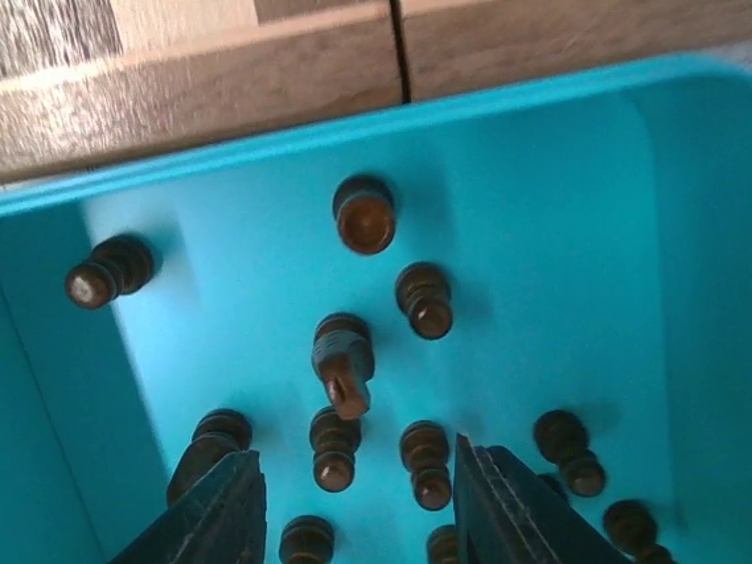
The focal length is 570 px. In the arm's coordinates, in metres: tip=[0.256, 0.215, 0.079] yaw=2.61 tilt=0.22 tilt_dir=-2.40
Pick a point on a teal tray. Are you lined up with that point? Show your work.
Teal tray: at (598, 188)
Where the gripper would land: (364, 392)
Offset right in the image ≈ 0.065 m
Offset up in the image ≈ 0.043 m
Image right, in the arm's axes = (cos(yaw), sin(yaw)) = (cos(2.61), sin(2.61)) = (-0.862, 0.507)
Image up, in the arm's axes = (-sin(yaw), cos(yaw)) = (-0.507, -0.862)
Move = offset right × image right + offset up × image up = 0.065 × (-0.862, 0.507) + 0.043 × (-0.507, -0.862) = (-0.078, -0.004) m
Goal = tip + move = (0.256, 0.215) + (-0.078, -0.004) = (0.178, 0.211) m
Distance to move = √((-0.078)² + (-0.004)²) = 0.078 m
Lined up (within 0.02 m)? 0.078 ≥ 0.02, so no
